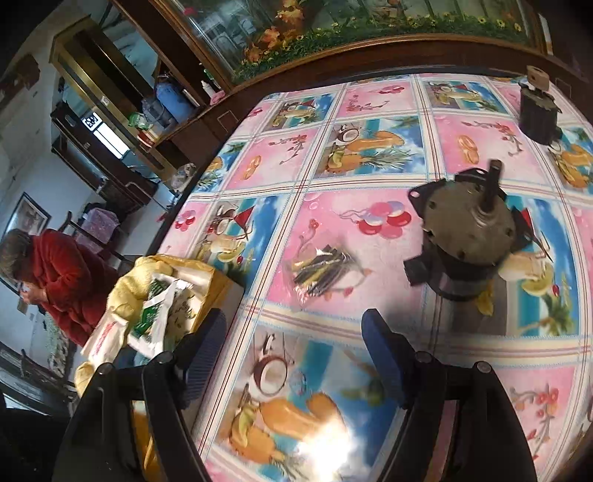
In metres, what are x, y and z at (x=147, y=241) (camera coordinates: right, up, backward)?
(-1.703, 0.114, -2.264)

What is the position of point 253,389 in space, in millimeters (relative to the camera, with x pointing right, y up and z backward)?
(-32, -110, -157)

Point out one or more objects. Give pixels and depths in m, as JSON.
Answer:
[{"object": "tabletop", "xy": [370, 178], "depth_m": 0.214}]

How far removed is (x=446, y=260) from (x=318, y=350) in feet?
0.35

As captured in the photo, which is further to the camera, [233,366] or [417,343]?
[233,366]

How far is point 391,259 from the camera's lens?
0.16 meters

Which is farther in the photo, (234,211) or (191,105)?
(191,105)

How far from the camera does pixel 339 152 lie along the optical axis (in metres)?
0.26

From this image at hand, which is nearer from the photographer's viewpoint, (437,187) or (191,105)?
(437,187)

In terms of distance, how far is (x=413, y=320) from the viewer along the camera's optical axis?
0.436 ft

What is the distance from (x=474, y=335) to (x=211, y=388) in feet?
0.71

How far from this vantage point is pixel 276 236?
0.23 metres

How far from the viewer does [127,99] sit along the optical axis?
4.089ft

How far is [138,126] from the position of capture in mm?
1369

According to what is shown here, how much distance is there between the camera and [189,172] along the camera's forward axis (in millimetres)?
1657

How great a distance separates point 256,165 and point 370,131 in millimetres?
176

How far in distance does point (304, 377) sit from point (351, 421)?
0.05 m

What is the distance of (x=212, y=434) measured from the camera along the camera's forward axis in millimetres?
145
